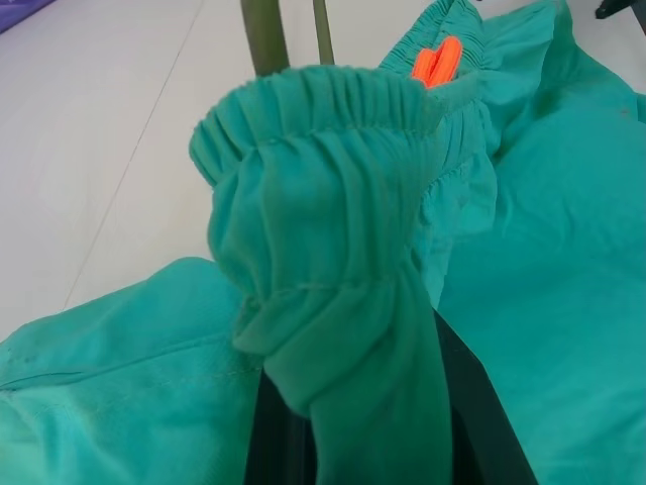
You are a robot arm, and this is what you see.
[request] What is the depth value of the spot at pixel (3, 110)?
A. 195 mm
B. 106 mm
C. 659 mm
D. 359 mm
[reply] D.
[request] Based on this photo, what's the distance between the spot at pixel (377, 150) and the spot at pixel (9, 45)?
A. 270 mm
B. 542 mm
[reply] B.
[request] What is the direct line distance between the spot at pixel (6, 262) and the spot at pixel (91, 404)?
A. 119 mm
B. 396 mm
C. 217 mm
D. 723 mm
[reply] C.
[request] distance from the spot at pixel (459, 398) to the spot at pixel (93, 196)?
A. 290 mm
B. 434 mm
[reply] A.
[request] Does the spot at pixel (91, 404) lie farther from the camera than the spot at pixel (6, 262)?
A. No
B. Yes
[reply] A.
